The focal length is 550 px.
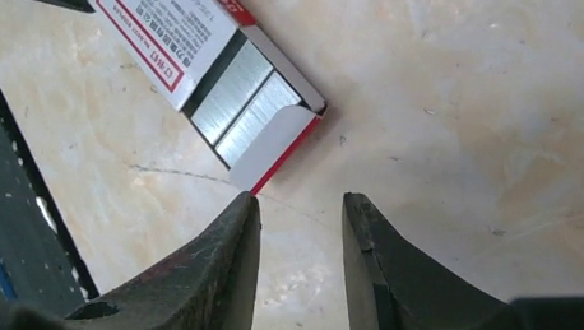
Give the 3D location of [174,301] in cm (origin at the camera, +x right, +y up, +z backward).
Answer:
(-1.6, -1.9, -7.8)

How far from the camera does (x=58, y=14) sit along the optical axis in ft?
0.72

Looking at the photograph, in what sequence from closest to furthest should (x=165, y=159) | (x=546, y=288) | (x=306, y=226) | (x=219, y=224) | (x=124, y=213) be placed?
1. (x=219, y=224)
2. (x=546, y=288)
3. (x=306, y=226)
4. (x=165, y=159)
5. (x=124, y=213)

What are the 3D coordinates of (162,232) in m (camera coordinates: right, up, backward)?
(-0.051, -0.026, -0.222)

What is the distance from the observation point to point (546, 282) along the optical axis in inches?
5.59

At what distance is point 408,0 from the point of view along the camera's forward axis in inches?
5.48

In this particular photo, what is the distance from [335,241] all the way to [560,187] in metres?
0.07

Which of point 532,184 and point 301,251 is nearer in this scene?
point 532,184

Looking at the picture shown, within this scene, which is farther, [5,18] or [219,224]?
[5,18]

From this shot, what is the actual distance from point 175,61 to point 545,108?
0.362 ft

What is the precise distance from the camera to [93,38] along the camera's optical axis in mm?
212

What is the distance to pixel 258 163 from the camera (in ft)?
0.56

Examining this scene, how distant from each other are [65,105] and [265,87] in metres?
0.11

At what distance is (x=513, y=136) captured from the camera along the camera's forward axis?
13.5cm

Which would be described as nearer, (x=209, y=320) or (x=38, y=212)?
(x=209, y=320)

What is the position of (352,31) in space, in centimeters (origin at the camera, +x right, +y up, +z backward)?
(1.7, 3.7, -15.1)

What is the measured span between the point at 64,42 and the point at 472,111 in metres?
0.17

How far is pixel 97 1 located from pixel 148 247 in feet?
0.33

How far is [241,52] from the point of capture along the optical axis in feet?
0.54

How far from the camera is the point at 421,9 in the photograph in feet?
0.45

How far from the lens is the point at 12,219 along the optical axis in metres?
0.28

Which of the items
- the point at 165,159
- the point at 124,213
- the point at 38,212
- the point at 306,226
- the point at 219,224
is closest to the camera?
the point at 219,224

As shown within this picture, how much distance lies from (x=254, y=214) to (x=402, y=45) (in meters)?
0.06
